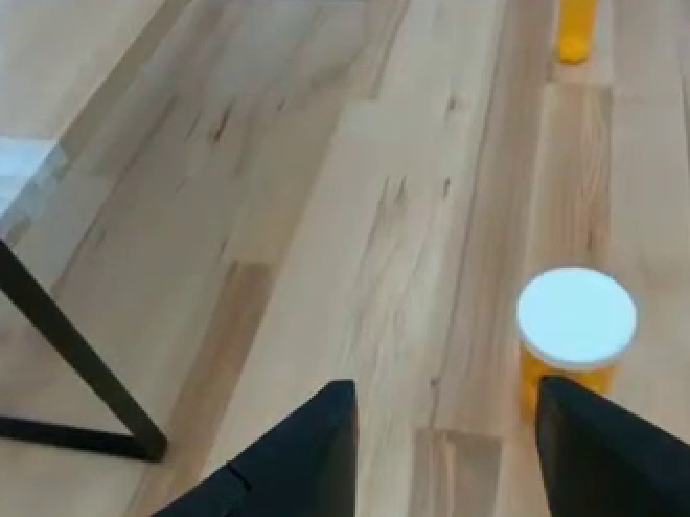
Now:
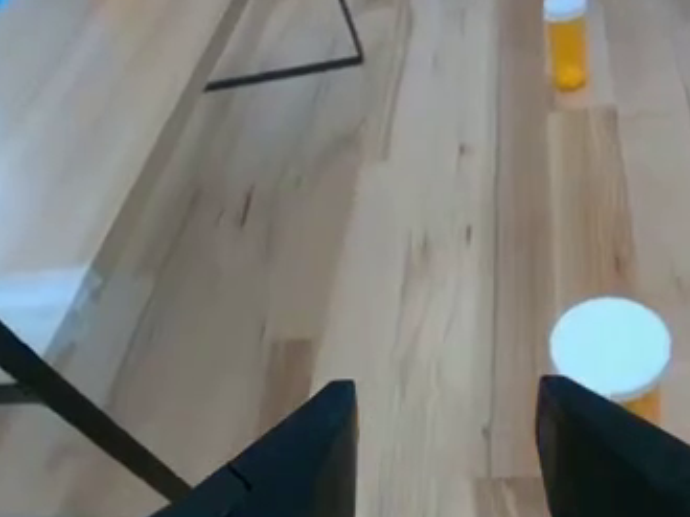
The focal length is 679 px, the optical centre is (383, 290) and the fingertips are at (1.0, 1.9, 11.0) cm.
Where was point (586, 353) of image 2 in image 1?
[552, 321]
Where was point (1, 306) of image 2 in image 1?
out of view
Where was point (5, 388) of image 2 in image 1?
out of view
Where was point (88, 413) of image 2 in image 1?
[36, 298]
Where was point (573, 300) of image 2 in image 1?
[544, 266]
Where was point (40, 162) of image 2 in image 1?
[12, 25]
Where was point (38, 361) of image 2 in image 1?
out of view
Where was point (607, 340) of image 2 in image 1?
[575, 310]
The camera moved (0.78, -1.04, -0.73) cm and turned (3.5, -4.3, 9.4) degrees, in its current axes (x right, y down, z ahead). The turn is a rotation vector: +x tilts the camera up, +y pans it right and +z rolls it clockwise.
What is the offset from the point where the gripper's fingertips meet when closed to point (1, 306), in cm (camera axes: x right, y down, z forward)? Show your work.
Match in image 1: out of view, so can't triangulate
Depth ≈ 24.3 cm
Right of the camera = (x - centre x) × depth / focal length = (1 - 383) × 24.3 / 679 = -13.7 cm
Down from the camera = (y - centre y) × depth / focal length = (306 - 290) × 24.3 / 679 = 0.6 cm
Offset = (right, down, depth) - fingertips = (-13.7, 0.6, 24.3) - (1.0, 1.9, 11.0) = (-14.7, -1.3, 13.3) cm
Between the fingers? no
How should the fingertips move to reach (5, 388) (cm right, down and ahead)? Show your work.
Match in image 1: out of view, so can't triangulate
Depth ≈ 22.4 cm
Right of the camera = (x - centre x) × depth / focal length = (5 - 383) × 22.4 / 679 = -12.5 cm
Down from the camera = (y - centre y) × depth / focal length = (388 - 290) × 22.4 / 679 = 3.2 cm
Offset = (right, down, depth) - fingertips = (-12.5, 3.2, 22.4) - (1.0, 1.9, 11.0) = (-13.5, 1.3, 11.4) cm
Between the fingers? no
